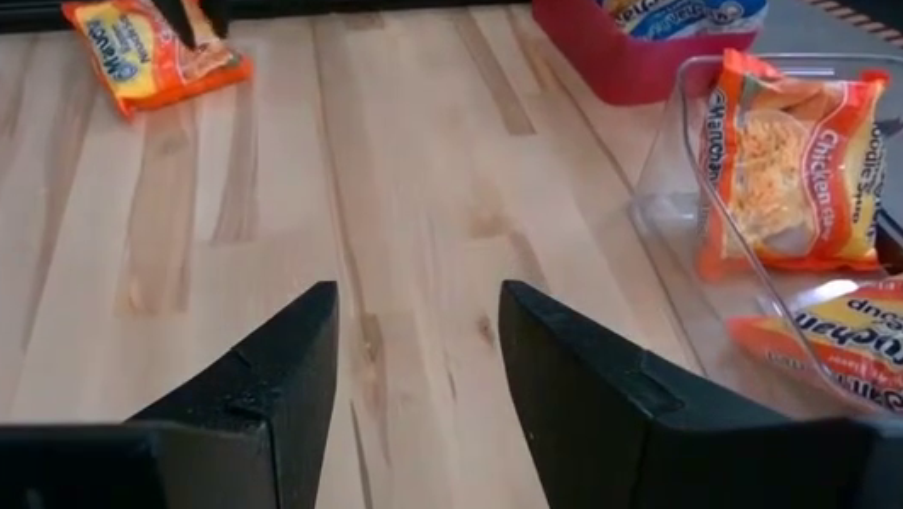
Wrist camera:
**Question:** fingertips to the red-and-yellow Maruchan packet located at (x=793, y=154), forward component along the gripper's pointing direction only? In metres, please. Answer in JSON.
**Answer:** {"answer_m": 0.229}

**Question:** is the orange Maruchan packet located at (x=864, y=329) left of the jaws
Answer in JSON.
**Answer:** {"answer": false}

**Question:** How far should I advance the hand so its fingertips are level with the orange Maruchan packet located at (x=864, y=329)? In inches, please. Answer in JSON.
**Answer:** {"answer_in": 5.5}

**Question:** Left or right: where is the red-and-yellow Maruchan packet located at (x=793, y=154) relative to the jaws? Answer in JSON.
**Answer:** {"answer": "right"}

